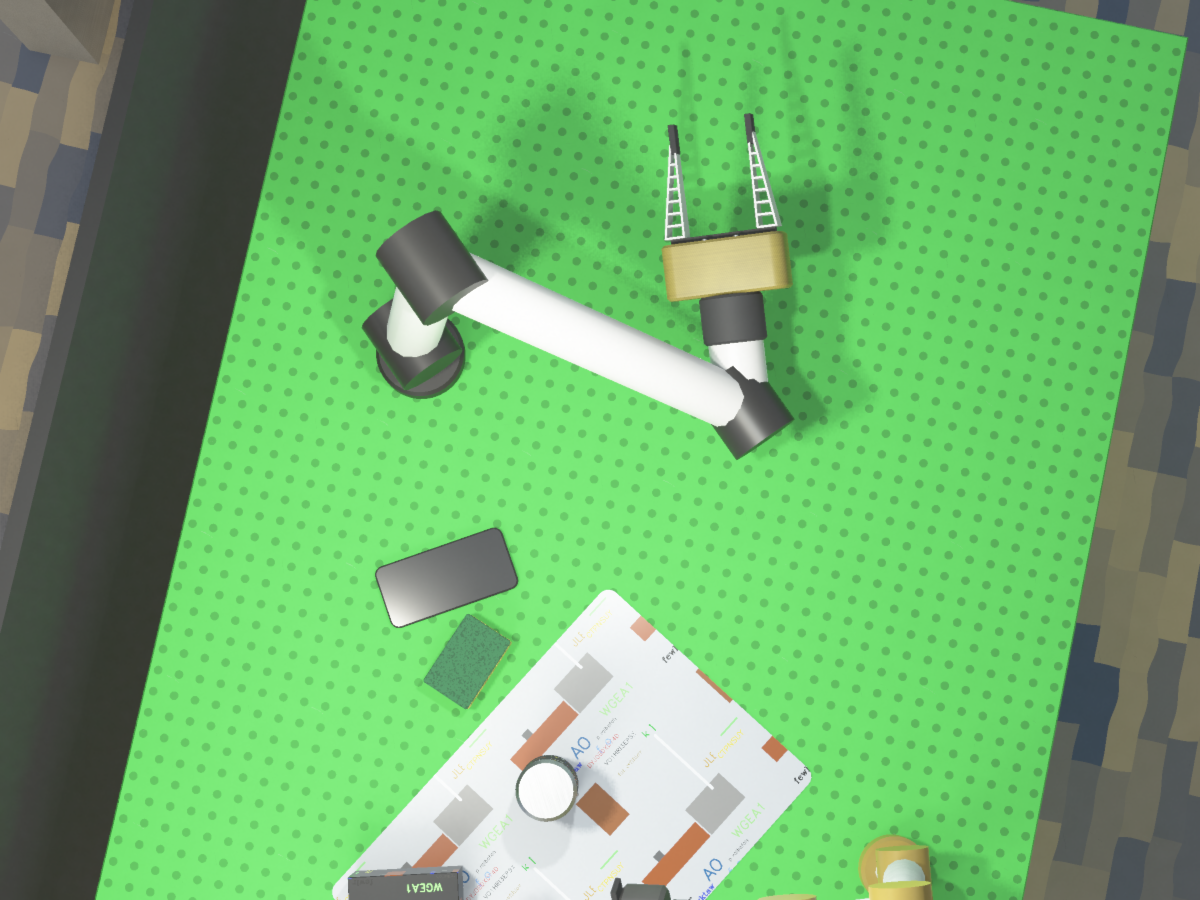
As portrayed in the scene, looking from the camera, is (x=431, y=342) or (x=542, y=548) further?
(x=542, y=548)

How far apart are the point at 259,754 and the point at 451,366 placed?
487 mm

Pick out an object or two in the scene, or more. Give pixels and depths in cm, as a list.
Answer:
- can (547, 788): 225.1 cm
- phone (446, 577): 238.9 cm

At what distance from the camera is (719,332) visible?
2221mm

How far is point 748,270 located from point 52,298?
1378 mm

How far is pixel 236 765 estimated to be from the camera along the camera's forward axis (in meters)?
2.377

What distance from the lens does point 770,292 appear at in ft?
7.970

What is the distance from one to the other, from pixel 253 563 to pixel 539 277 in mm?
461

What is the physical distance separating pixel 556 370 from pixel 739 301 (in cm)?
29.2

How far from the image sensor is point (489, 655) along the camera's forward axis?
2.351 m

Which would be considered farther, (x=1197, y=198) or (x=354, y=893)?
(x=1197, y=198)

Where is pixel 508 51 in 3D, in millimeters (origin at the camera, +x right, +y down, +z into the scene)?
(-106, -464, 2459)

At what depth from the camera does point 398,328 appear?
2.179m

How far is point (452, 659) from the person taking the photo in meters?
2.351

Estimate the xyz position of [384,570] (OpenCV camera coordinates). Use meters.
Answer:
(-0.244, 0.136, 2.390)

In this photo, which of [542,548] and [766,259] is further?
[542,548]

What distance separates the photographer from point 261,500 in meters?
2.407

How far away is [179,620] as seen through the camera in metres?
2.393
